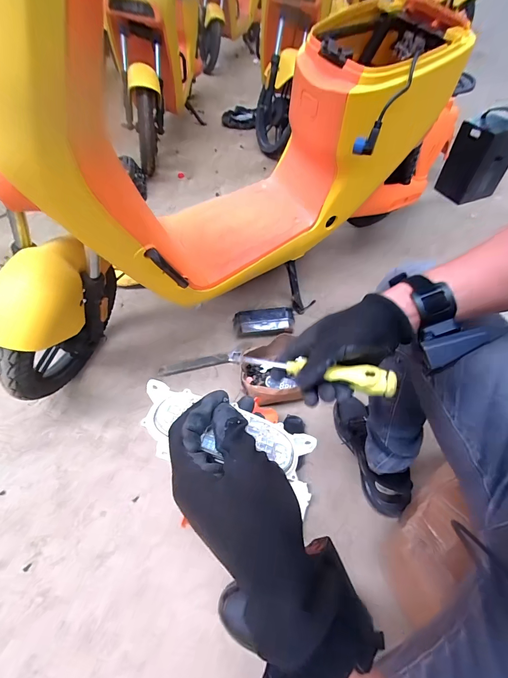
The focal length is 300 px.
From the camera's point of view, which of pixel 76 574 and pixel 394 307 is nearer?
pixel 394 307

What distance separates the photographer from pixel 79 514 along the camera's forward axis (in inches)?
26.14

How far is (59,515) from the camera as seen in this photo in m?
0.67

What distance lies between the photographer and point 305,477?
2.259 ft

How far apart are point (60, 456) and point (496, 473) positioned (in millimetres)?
879

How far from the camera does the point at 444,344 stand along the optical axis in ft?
0.99

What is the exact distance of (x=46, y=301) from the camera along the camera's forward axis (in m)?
0.56

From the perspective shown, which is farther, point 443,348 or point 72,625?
point 72,625

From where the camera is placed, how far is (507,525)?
32.5cm

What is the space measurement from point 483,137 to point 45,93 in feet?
4.77

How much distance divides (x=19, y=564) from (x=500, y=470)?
87.8cm

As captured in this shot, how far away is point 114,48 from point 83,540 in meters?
1.85

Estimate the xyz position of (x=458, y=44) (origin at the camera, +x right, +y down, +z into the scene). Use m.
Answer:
(0.410, -0.591, 0.595)

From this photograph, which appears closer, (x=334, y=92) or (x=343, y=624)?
(x=343, y=624)

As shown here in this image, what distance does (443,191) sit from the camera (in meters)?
1.33

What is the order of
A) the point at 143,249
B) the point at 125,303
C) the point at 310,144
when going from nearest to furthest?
the point at 143,249, the point at 310,144, the point at 125,303

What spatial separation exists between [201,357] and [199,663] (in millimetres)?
636

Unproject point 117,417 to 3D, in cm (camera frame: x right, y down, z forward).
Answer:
(-36.4, 20.8, 79.0)

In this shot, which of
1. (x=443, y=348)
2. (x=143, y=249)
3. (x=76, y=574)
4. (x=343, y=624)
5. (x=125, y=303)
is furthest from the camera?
(x=125, y=303)

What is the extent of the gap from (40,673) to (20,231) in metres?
0.79

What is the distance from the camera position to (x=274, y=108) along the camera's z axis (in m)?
1.57

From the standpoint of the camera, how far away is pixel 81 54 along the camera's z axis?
0.30 metres

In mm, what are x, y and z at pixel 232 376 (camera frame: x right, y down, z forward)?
(-64, 111, 873)
